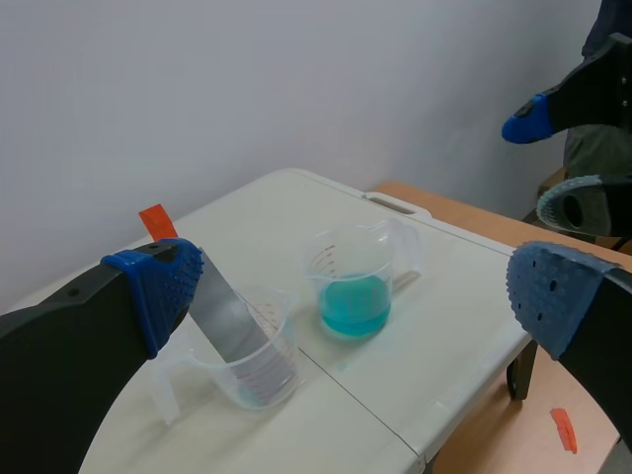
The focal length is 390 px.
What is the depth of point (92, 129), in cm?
63.2
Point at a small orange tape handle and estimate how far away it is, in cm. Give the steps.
Location: (154, 216)
Edges: (148, 230), (169, 218)
Size in the image = √((169 - 148)² + (230 - 218)²) = 24 px
Physical size ≈ 1.8 cm
Depth = focal length × physical size / size in the image = 390 × 1.8 / 24 = 29.2 cm
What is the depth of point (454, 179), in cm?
140.1
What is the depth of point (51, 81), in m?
0.57
